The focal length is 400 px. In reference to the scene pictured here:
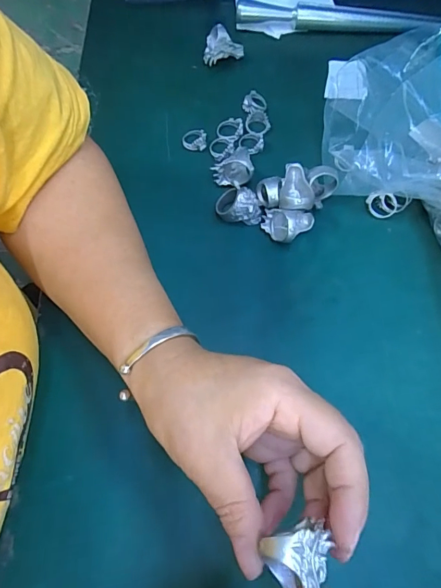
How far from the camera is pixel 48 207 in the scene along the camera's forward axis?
0.238 metres

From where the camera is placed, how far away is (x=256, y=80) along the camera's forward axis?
0.382 m

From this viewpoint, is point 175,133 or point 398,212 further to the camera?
point 175,133

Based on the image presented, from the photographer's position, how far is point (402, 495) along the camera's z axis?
251mm

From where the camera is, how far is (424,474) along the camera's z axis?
0.839 feet

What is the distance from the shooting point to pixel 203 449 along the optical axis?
175mm

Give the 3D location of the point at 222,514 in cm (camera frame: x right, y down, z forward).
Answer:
(0.1, 9.7, 17.4)

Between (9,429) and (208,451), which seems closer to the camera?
(208,451)

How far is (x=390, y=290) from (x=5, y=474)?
0.923ft

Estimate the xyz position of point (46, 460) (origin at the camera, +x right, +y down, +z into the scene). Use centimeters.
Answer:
(-11.1, 10.6, 25.3)

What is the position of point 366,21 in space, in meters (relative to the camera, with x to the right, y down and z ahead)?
(0.145, -0.270, 0.393)

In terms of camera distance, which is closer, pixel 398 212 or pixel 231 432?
pixel 231 432

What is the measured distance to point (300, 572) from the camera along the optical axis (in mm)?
154

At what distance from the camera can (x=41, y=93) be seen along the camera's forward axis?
0.205 m

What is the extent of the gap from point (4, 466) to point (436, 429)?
26.5 centimetres

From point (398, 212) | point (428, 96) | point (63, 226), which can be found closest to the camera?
point (63, 226)

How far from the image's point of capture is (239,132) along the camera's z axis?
1.164 feet

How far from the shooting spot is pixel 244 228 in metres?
0.321

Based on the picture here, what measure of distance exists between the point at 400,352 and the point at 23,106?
0.279 m

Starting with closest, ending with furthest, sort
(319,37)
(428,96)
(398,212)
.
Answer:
1. (428,96)
2. (398,212)
3. (319,37)

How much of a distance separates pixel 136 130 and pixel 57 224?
175mm

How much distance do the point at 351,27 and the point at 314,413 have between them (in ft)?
1.312

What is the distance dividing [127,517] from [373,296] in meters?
0.229
